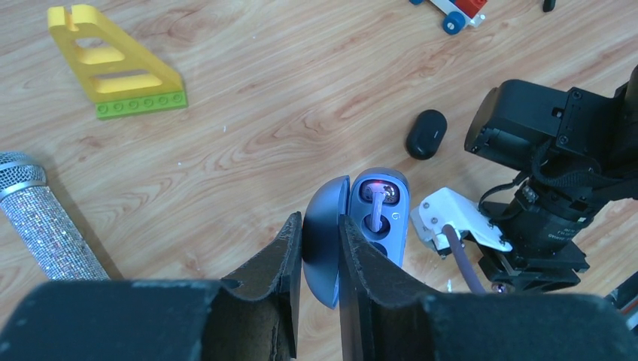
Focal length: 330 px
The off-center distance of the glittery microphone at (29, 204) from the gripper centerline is 27.8 cm left.
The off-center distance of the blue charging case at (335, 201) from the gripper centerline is 0.6 cm right.
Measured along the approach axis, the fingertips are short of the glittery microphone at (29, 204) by 9.4 cm.
